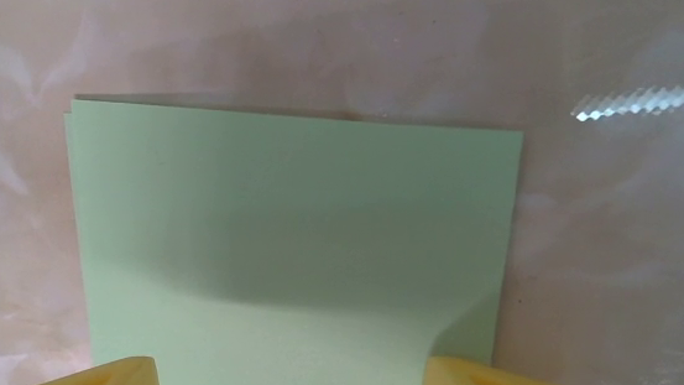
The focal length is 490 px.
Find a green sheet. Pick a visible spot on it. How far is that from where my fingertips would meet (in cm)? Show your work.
Where the fingertips would meet: pixel (292, 379), depth ≈ 9.3 cm
Green sheet: pixel (290, 259), depth ≈ 10.1 cm
Ahead = object depth - fingertip depth = 10.1 - 9.3 = 0.8 cm
Right of the fingertips ≈ 0.0 cm
Down from the fingertips ≈ -2.2 cm
Straight-line distance = √(ahead² + right² + down²) = √(0.8² + 0.0² + (-2.2)²) = 2.3 cm
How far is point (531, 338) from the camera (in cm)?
8.9
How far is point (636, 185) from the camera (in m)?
0.08
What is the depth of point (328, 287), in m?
0.10
